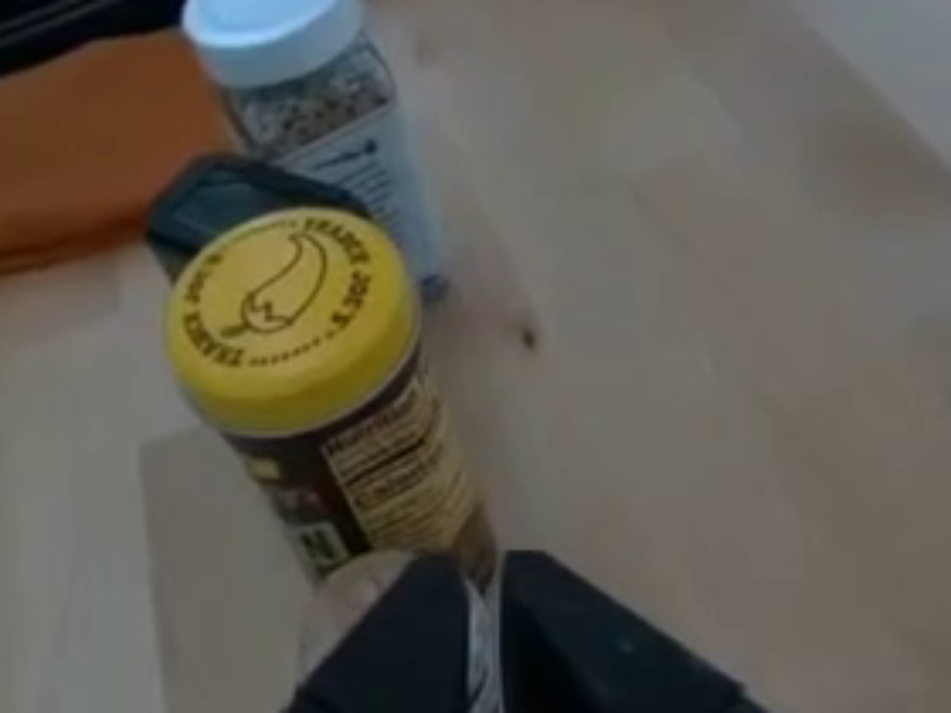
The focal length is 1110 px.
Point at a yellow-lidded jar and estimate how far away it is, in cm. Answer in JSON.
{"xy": [290, 303], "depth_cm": 20.5}
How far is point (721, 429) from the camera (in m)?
0.29
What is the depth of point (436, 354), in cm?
33.5
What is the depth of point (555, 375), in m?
0.32
